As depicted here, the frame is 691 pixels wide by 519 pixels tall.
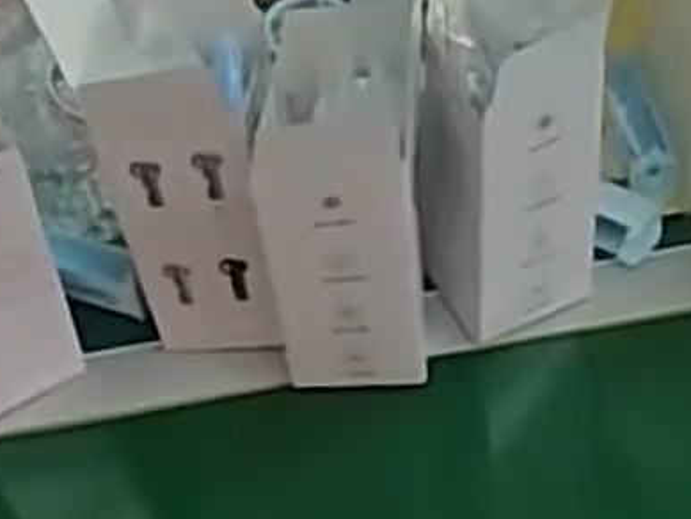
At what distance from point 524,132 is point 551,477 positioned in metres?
0.323

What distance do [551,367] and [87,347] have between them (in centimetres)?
28.4

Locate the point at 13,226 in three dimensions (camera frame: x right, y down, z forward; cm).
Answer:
(-15.8, -1.6, 67.8)

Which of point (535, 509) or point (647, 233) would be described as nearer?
point (647, 233)

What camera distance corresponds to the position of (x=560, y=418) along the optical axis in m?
0.894

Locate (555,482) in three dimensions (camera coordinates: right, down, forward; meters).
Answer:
(0.135, 0.143, 0.908)

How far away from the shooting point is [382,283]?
68.4 cm

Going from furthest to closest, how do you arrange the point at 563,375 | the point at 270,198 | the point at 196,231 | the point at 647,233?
1. the point at 563,375
2. the point at 647,233
3. the point at 196,231
4. the point at 270,198

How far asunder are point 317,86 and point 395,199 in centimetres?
6.6

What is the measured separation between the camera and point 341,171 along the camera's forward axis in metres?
0.626

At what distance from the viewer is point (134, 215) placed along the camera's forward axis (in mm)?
696

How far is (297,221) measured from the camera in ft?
2.134

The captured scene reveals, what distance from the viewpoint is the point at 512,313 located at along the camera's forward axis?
74.0 centimetres

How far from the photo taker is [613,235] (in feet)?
2.516

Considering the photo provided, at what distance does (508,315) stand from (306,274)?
0.401 ft

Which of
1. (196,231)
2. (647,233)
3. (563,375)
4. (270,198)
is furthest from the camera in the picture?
(563,375)

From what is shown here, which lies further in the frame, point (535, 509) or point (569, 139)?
point (535, 509)

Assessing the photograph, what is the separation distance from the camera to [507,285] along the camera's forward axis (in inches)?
28.65

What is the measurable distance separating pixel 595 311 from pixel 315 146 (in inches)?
9.11

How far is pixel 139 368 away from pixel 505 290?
0.203m

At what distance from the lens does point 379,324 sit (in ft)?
2.311

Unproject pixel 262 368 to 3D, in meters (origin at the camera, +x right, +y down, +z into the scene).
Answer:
(-0.045, 0.059, 0.760)

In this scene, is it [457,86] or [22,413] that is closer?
[457,86]
